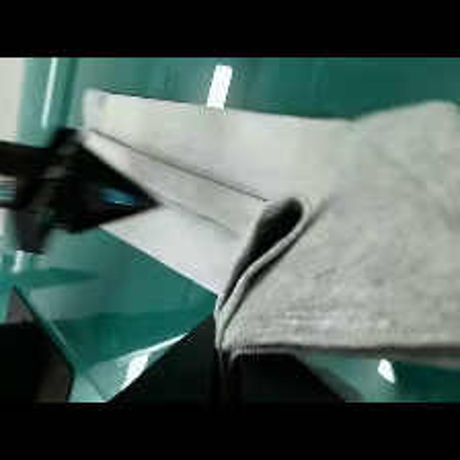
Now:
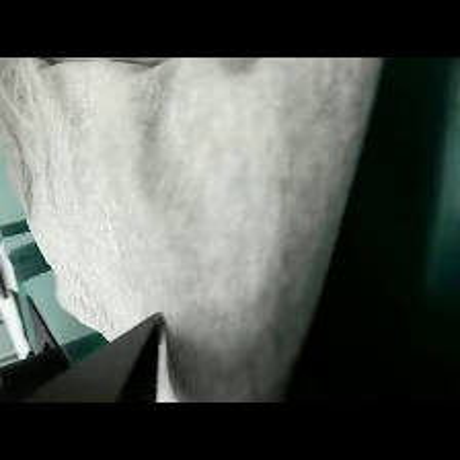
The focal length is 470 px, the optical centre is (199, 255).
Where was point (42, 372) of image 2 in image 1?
[32, 339]
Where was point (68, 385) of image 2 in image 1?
on the gripper
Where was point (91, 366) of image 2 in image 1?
on the gripper
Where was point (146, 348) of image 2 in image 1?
on the gripper
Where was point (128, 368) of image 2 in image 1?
on the gripper
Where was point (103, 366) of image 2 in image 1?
on the gripper
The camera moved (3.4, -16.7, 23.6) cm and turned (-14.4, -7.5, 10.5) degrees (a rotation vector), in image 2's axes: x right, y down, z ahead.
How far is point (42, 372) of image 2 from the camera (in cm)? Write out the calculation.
In image 1: (32, 339)
Lens distortion: small
Corrected for the turn = (32, 339) rotated by (14.4, 7.5, -10.5) degrees = (107, 242)
Shift in y = 242 - 372 = -130 px
Pixels from centre = 242 - 255 = -13 px
Depth = (focal length * move down - pixels from centre * move ahead) / shift = (470 * (-16.7) - (-13) * 23.6) / (-130) = (-7849 - (-306.8)) / (-130) = -7542.2 / (-130) = 58.0 cm
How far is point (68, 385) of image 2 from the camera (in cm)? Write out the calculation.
In image 1: it moves with the camera, so can't triangulate
Depth by eye ≈ 10.9 cm
